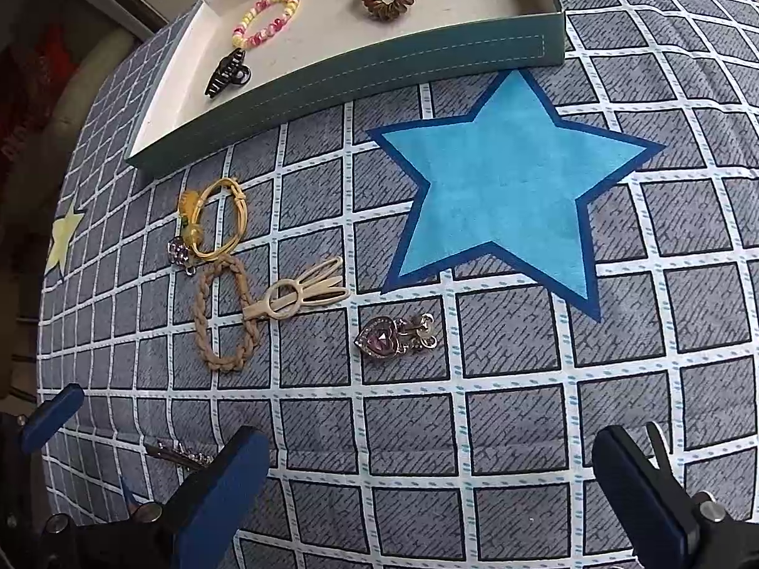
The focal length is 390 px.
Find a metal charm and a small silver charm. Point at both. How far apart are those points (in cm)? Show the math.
Metal charm: pixel (385, 337), depth ≈ 15.7 cm
Small silver charm: pixel (180, 256), depth ≈ 19.9 cm
Difference in the image plane ≈ 14.2 cm
Depth difference = 19.9 - 15.7 = 4.2 cm
Distance = √(difference in the image plane² + depth difference²) = √(14.2² + 4.2²) = 14.8 cm
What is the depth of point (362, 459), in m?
0.16
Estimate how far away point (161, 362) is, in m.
0.20
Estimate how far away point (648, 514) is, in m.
0.07
